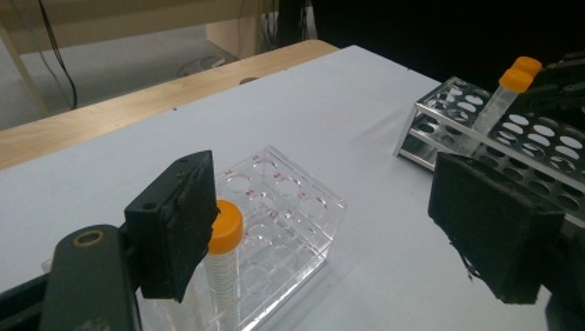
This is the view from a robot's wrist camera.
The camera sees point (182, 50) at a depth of 211.1 cm.
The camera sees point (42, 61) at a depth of 151.8 cm.
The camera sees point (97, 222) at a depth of 25.2 cm.
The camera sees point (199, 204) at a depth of 8.4 cm.
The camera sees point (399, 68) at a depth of 54.8 cm.
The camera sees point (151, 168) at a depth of 30.2 cm.
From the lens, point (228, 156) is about 32.7 cm away.
